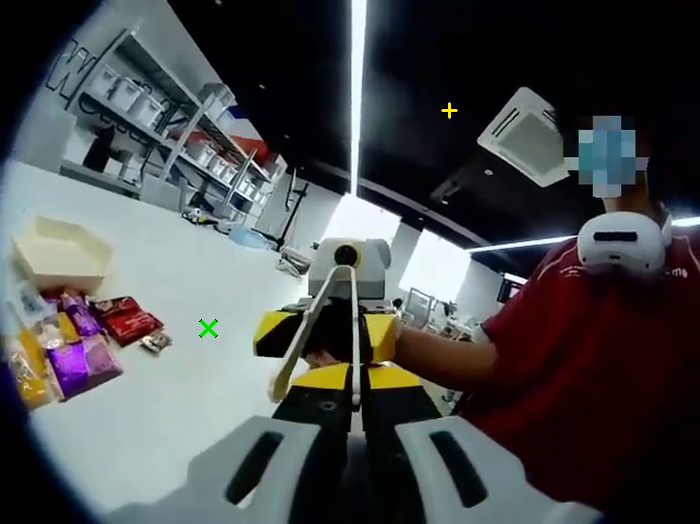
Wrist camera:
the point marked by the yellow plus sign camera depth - 6.7 ft
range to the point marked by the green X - 0.9 ft
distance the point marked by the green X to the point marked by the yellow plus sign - 9.3 ft
